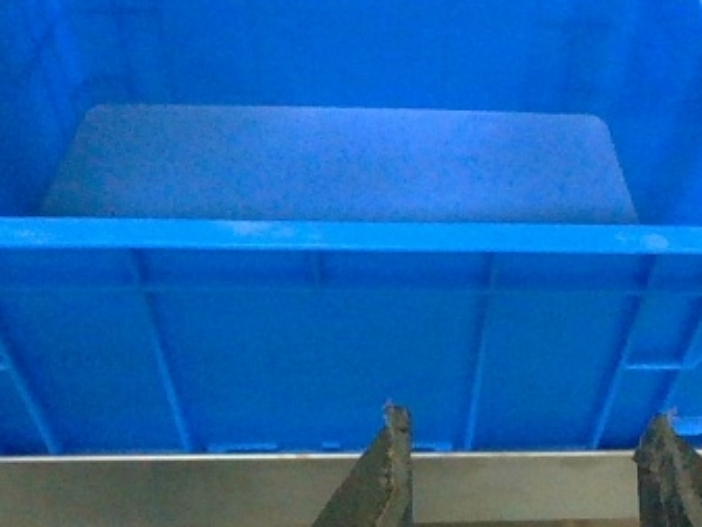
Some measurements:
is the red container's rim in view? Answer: the container is blue, but yes, its rim is in view
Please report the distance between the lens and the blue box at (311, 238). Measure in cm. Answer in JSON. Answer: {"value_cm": 30}
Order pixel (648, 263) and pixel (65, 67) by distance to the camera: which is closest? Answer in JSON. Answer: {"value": "pixel (648, 263)"}
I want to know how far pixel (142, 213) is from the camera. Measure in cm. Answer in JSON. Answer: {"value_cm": 56}
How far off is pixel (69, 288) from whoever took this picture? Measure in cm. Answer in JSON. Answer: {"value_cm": 33}
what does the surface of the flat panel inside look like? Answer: It has a fine speckled texture with small darker dots.
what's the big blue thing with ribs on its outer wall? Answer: a plastic bin
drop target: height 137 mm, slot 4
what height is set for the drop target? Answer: 137 mm
